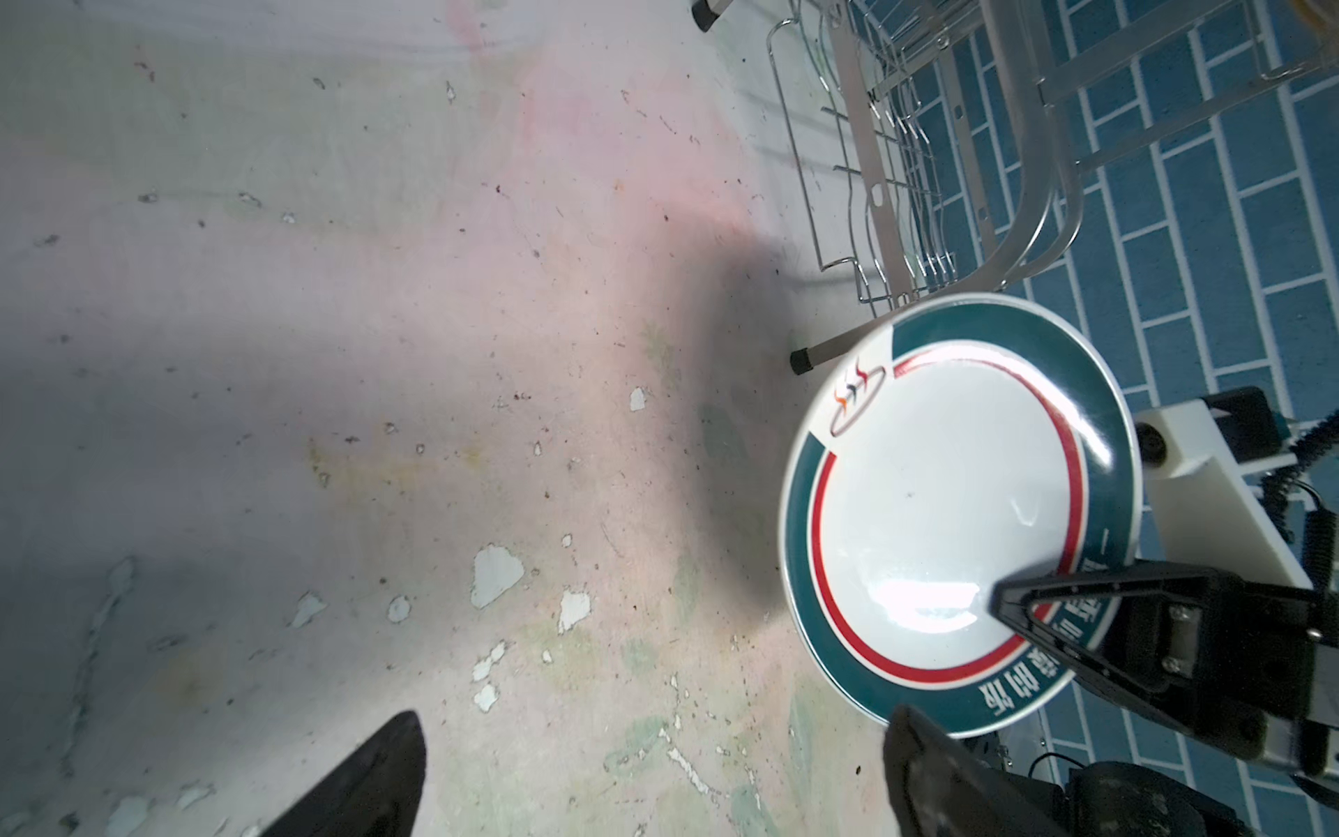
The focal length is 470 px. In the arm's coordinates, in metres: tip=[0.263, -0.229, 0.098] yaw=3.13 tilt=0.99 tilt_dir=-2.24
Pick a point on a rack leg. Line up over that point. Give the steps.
Rack leg: at (805, 360)
Going straight down, the gripper lands at: (478, 663)
Offset right in the picture ≈ 0.204 m
Offset up in the picture ≈ 0.158 m
Picture right, in the arm's axes = (cos(yaw), sin(yaw)) = (cos(3.13), sin(3.13)) = (-1.000, 0.012)
Picture up, in the arm's axes = (-sin(yaw), cos(yaw)) = (-0.012, -1.000)
Move = offset right · picture right + offset up · picture up = 0.204 · (-1.000, 0.012) + 0.158 · (-0.012, -1.000) = (-0.206, -0.156) m
Goal = tip + move = (0.263, -0.229) + (-0.206, -0.156) = (0.057, -0.385) m
Distance to move = √((-0.206)² + (-0.156)²) = 0.258 m
Lined up already (within 0.02 m)? 0.258 ≥ 0.02, so no
